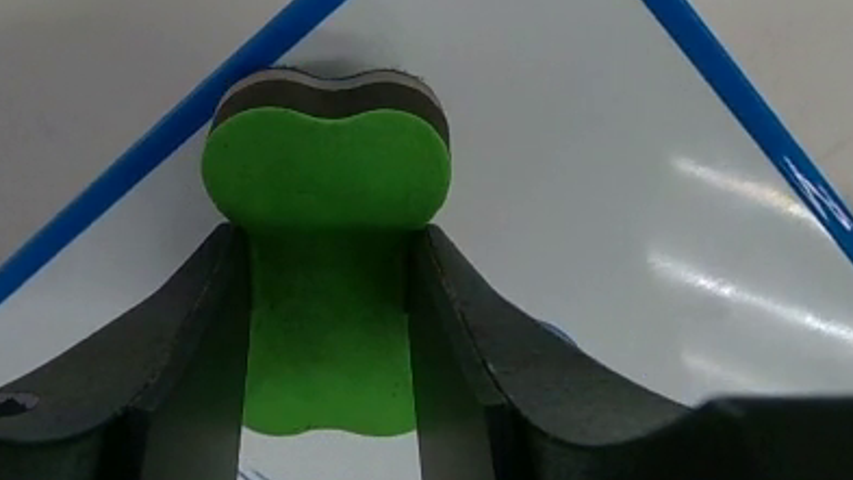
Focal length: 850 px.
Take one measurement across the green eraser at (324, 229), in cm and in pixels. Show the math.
Actual size ≈ 6.3 cm
Edges: (321, 425), (328, 80)
Size in pixels = √((328 - 321)² + (425 - 80)²) = 345 px
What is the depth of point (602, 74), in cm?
16.8
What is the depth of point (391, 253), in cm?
14.1
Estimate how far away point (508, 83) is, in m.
0.170
